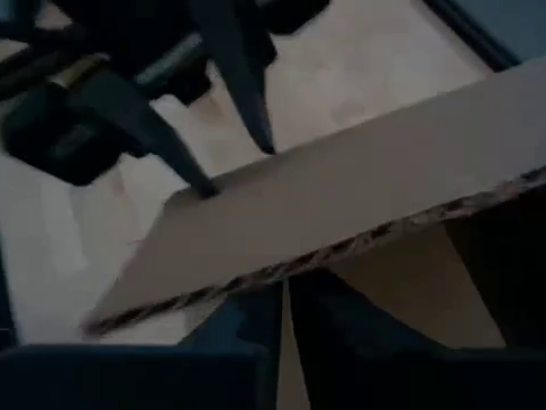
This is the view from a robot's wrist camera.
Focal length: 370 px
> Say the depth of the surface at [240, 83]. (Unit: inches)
7.1
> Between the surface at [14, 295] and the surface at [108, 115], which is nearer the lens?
surface at [108, 115]
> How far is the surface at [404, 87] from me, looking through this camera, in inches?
21.1
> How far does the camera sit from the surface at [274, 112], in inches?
21.6
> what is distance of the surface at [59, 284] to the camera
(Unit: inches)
19.2
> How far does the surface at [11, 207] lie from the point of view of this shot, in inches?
21.6
